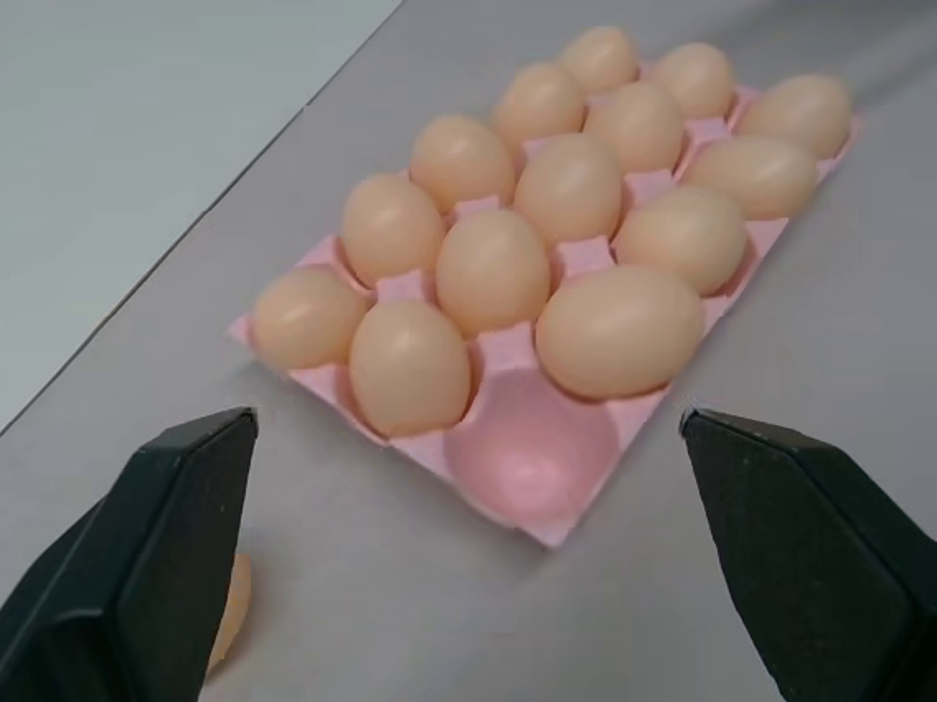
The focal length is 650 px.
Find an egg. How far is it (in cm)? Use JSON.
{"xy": [619, 328], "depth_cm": 18.4}
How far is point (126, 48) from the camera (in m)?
0.432
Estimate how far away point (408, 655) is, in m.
0.179
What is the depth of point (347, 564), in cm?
19.7
